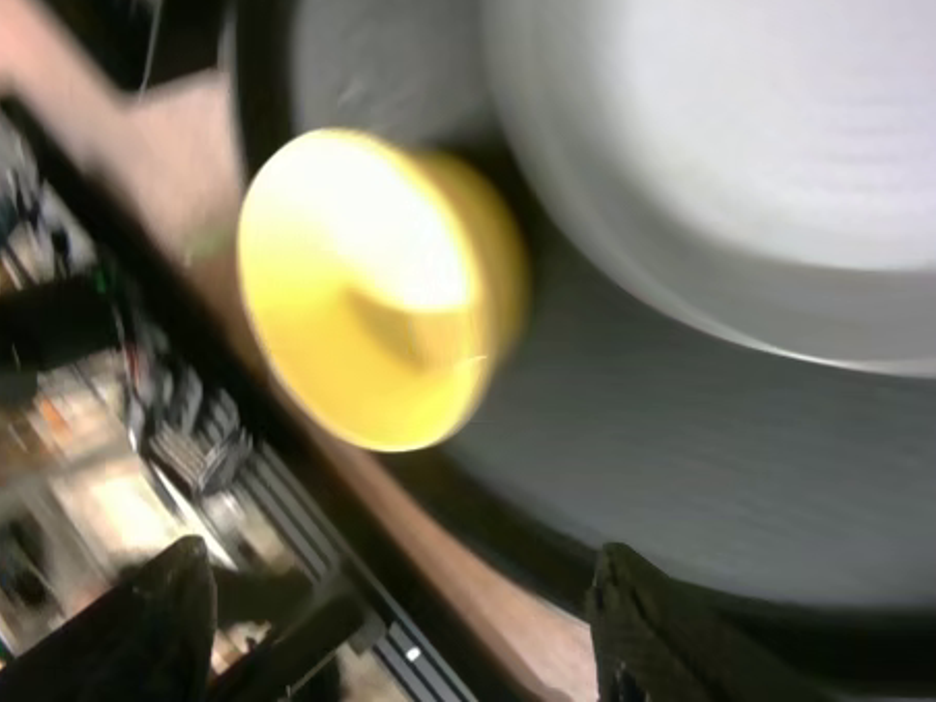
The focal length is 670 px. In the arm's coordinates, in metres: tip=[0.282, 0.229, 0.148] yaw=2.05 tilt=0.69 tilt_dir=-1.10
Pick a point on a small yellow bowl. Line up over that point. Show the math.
Small yellow bowl: at (384, 266)
Where the gripper would land: (720, 286)
Gap right in the image ≈ -0.142 m
Gap up in the image ≈ -0.028 m, after correcting for the viewing angle (in raw pixels, the point is above the landing spot)
Image right, in the arm's axes = (cos(yaw), sin(yaw)) = (cos(2.05), sin(2.05)) = (-0.461, 0.887)
Image up, in the arm's axes = (-sin(yaw), cos(yaw)) = (-0.887, -0.461)
Move = gap right · image right + gap up · image up = -0.142 · (-0.461, 0.887) + (-0.028) · (-0.887, -0.461) = (0.090, -0.113) m
Target = tip + move = (0.282, 0.229) + (0.090, -0.113) = (0.372, 0.116) m
Length of the move = √(0.090² + (-0.113)²) = 0.144 m
Already lined up (within 0.02 m)? 0.144 ≥ 0.02, so no
